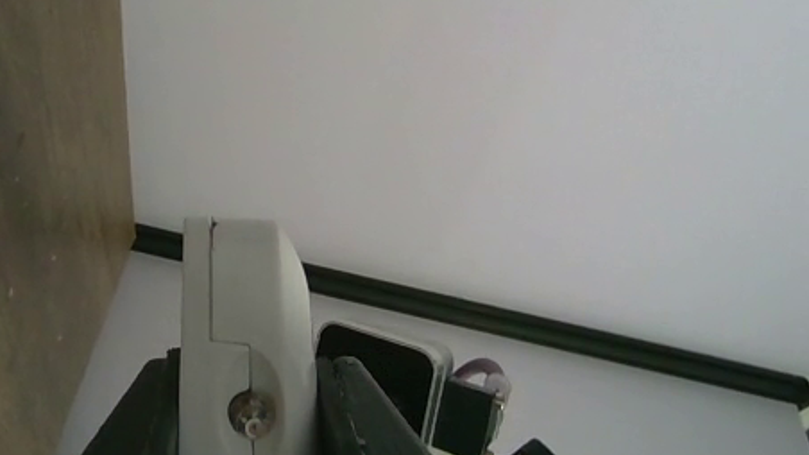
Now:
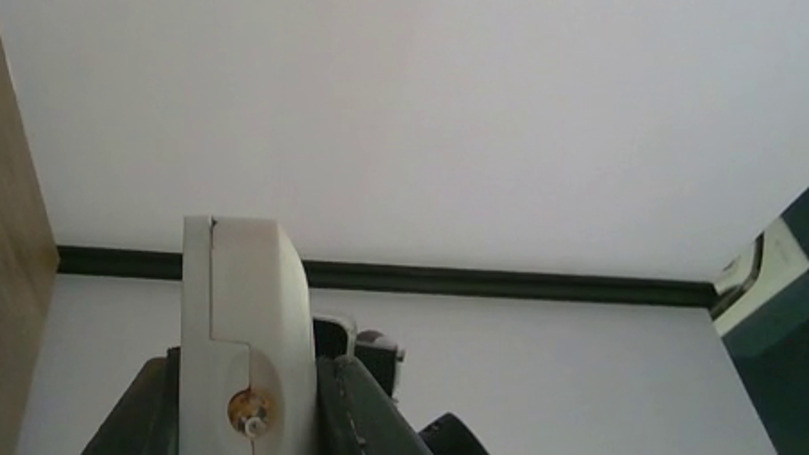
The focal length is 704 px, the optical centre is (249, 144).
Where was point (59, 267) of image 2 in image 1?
[134, 245]
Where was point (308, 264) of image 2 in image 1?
[378, 283]
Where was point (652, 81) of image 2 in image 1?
[781, 156]
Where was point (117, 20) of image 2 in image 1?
[236, 12]
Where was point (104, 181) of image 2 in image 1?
[192, 168]
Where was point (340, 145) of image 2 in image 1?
[435, 170]
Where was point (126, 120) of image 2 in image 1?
[225, 112]
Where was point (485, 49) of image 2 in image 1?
[606, 96]
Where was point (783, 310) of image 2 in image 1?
out of view
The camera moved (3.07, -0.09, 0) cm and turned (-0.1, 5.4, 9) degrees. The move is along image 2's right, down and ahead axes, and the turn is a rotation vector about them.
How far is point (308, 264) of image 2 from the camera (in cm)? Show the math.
In image 1: (378, 283)
Lens distortion: small
With the camera's turn undone = (378, 283) rotated by (0.1, -5.4, -9) degrees = (330, 263)
Shift in x = 330 - 308 = 22 px
Pixels from centre = 330 - 249 = 81 px
Depth = (focal length · move right - pixels from centre · move ahead) / shift = (704 · 3.07 - 81 · 0) / 22 = (2161.28 - 0) / 22 = 2161.28 / 22 = 98.2 cm
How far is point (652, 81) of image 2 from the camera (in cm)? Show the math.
In image 1: (781, 156)
Lens distortion: too large to triangulate
Depth by eye ≈ 72.7 cm
